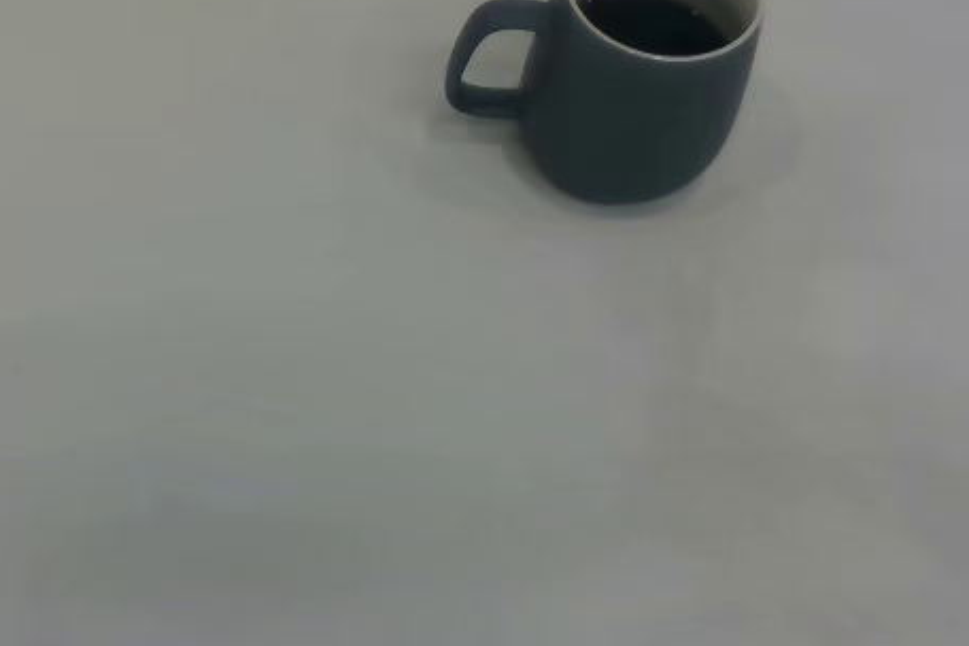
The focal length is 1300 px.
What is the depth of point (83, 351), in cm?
54.5
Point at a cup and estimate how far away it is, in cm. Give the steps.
Pixel: (625, 105)
Edge pixels: (447, 86), (744, 86)
Apparent size = 744 − 447 = 297 px
True size ≈ 12.9 cm
Distance = focal length × true size / apparent size = 1300 × 12.9 / 297 = 56.5 cm
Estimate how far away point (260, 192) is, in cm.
58.2
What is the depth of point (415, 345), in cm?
54.7
